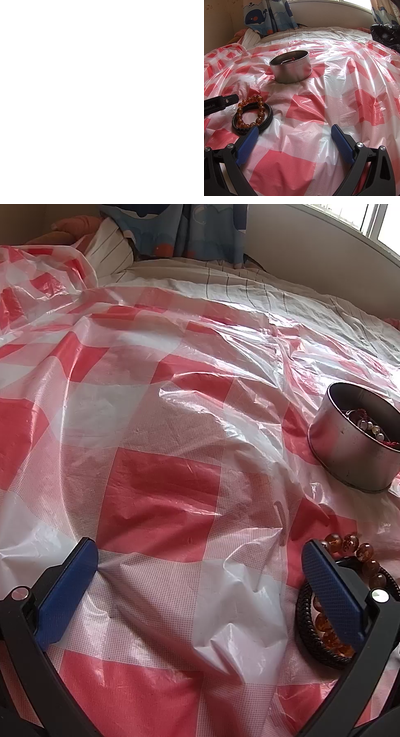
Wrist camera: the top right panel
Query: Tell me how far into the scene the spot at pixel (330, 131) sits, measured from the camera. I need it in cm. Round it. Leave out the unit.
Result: 11
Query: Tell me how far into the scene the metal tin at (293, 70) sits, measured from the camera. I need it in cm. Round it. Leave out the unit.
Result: 19
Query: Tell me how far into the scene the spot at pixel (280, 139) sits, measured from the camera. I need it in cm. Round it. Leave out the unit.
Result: 10
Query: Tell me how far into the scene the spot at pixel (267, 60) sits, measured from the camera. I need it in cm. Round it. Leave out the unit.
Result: 27
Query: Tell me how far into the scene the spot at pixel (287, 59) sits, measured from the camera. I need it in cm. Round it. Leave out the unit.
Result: 25
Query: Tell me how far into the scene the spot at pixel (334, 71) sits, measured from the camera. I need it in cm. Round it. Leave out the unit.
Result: 19
